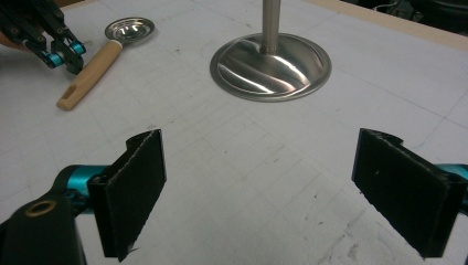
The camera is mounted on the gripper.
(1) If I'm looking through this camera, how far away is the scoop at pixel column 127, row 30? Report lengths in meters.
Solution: 0.367 meters.
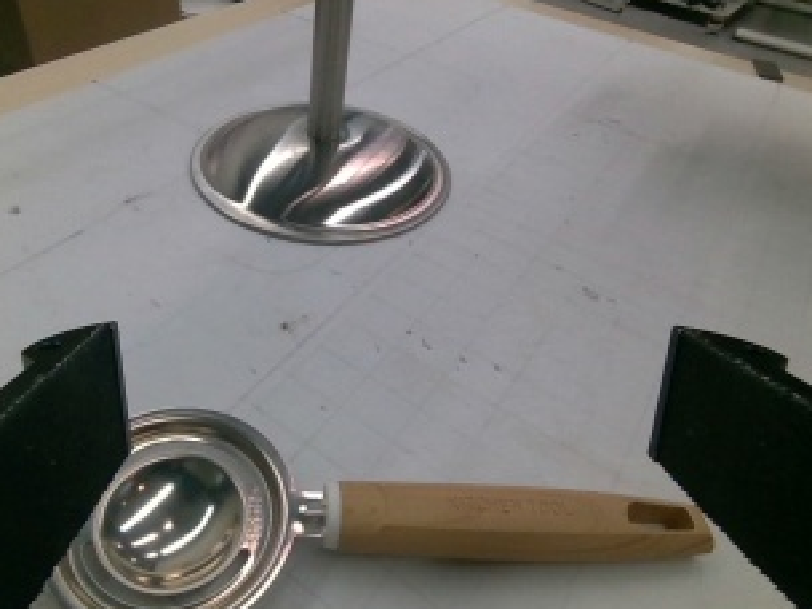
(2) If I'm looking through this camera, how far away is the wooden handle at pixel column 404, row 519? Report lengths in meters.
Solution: 0.165 meters.
